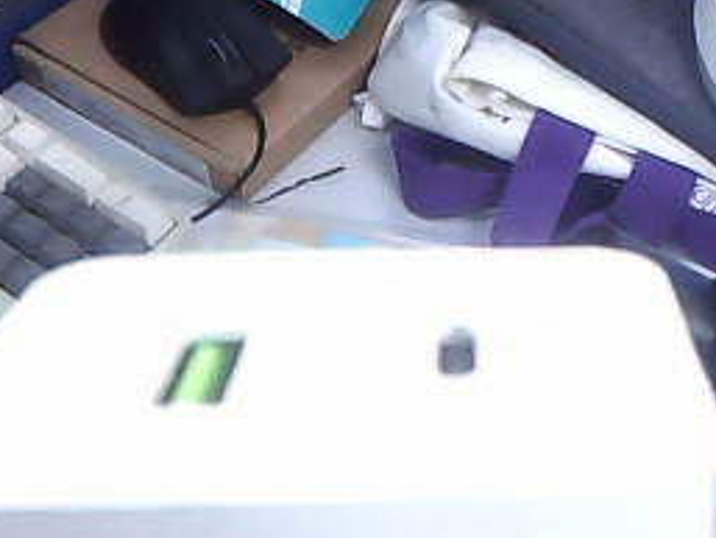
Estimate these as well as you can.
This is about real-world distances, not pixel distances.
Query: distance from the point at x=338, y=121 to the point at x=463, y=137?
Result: 10.0 centimeters
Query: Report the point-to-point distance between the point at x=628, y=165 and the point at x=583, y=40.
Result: 7.3 centimeters
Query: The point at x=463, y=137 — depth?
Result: 65.9 centimeters
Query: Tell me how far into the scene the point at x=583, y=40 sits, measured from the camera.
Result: 64.7 centimeters
